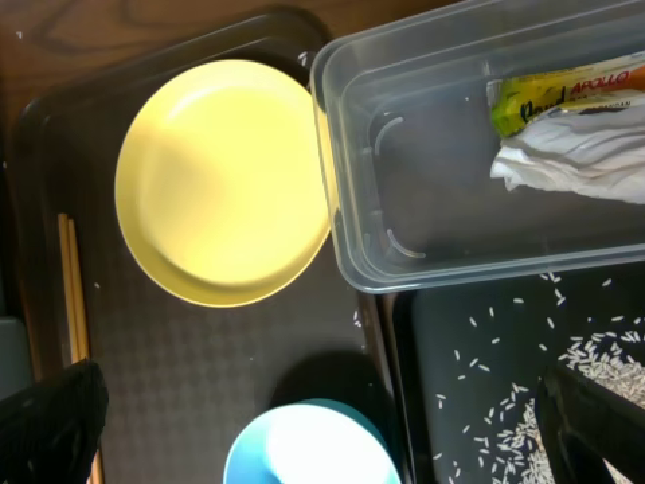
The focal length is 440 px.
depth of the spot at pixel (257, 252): 34 cm
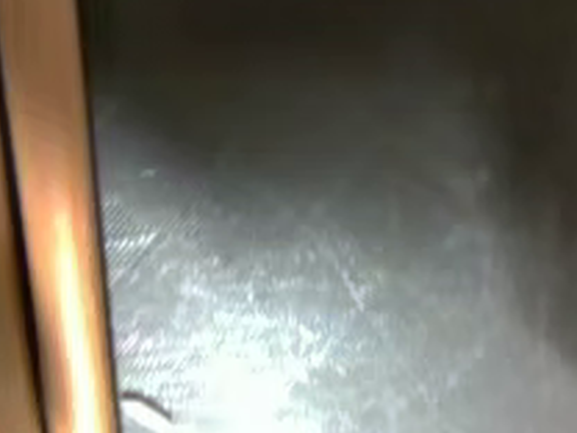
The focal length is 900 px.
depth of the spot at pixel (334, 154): 10 cm
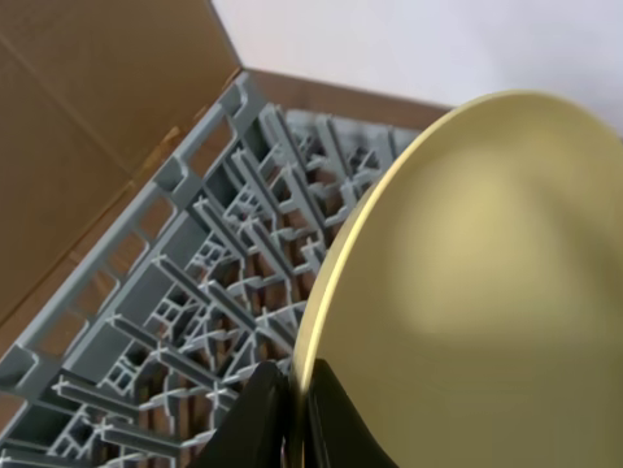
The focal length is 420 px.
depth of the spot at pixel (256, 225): 30 cm
